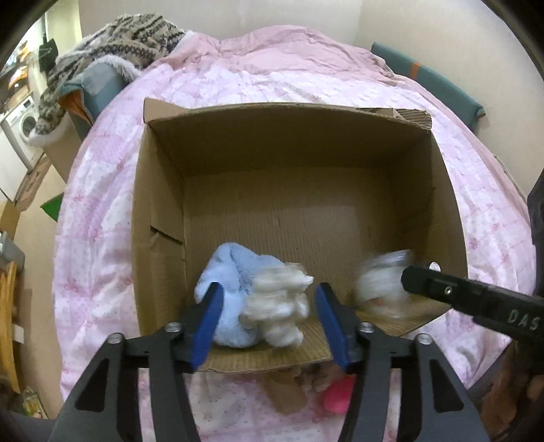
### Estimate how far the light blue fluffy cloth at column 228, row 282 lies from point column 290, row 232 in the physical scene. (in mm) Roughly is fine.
About 102 mm apart.

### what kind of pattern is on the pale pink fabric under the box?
floral

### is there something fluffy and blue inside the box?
yes, there's a fluffy light blue item in the box.

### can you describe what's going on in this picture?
an open brown box sits on a pale pink patterned cloth, with a fluffy blue item and some whitish, blurry things inside it. black gripper fingers reach in from the bottom, and another black arm comes in from the right. a few small items, including a bright pink one, lie in front of the box.

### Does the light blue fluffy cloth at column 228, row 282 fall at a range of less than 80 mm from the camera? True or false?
false

